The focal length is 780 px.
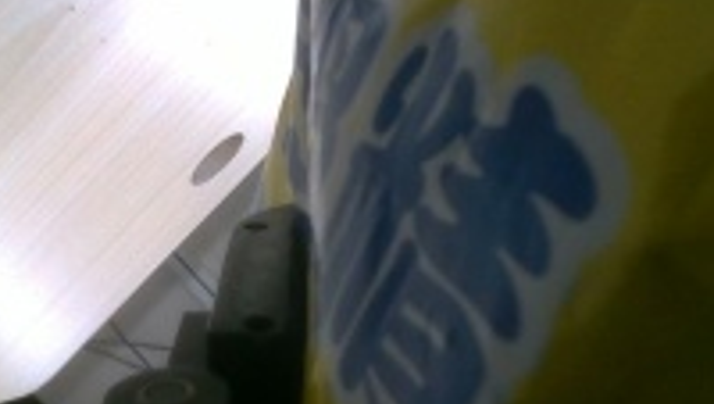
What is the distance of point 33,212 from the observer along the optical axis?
0.380 m

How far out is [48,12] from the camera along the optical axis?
10.62 inches

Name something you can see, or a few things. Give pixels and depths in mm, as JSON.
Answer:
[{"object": "yellow bag", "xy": [701, 234], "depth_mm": 52}]

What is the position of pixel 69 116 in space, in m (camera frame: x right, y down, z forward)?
(-0.127, -0.038, 0.335)

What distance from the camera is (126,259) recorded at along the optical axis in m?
0.553

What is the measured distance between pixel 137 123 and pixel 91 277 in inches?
6.64

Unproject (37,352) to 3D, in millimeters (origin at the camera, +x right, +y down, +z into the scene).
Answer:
(-235, 110, 552)

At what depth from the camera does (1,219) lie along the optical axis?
0.357m

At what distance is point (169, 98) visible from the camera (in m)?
0.405

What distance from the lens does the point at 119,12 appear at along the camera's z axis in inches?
12.01

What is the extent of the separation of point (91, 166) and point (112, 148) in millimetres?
14

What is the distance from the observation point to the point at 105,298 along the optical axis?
581 millimetres

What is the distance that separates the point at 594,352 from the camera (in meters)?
0.055
